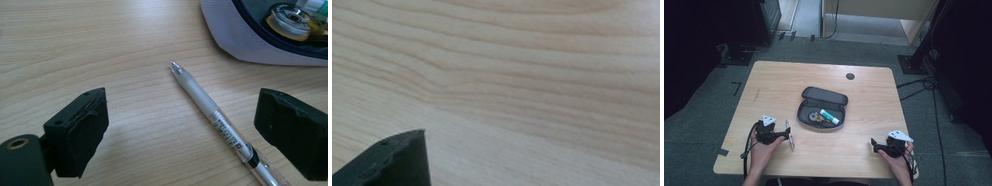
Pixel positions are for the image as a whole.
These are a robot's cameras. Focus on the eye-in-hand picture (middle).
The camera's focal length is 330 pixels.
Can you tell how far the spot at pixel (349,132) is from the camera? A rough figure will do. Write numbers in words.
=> five inches
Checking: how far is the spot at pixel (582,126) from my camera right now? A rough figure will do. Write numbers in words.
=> five inches
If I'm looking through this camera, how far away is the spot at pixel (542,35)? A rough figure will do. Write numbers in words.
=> six inches
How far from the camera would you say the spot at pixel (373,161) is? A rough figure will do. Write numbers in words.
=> three inches
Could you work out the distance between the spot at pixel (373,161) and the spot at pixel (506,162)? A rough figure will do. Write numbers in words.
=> two inches
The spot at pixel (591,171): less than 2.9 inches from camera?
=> no
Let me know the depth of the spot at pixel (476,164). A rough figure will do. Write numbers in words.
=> five inches
